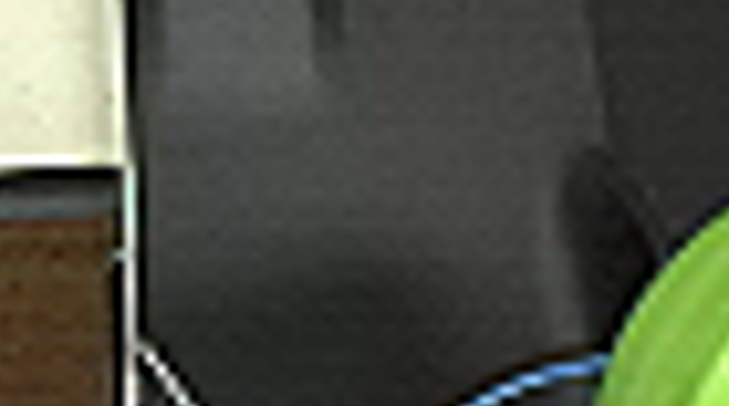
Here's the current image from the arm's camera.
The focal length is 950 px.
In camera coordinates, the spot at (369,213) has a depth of 438 mm.
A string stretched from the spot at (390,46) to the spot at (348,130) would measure 46 mm.
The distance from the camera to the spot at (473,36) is 457 mm.
